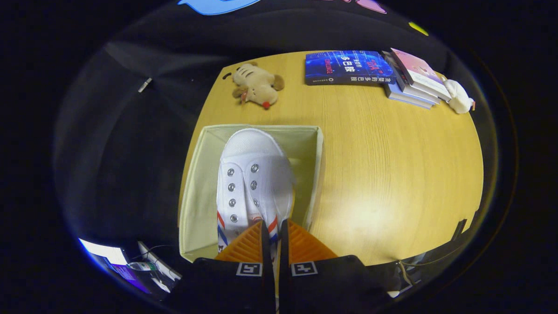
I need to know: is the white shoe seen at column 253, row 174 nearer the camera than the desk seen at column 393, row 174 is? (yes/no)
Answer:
Yes.
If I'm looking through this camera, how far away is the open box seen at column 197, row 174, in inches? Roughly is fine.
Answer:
About 9 in.
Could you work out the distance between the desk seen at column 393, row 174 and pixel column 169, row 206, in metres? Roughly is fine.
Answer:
It comes to 0.95 m.
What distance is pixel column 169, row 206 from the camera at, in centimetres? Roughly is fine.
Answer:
Depth: 63 cm.
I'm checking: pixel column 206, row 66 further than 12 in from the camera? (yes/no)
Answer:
Yes.
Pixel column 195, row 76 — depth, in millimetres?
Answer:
672 mm or so.
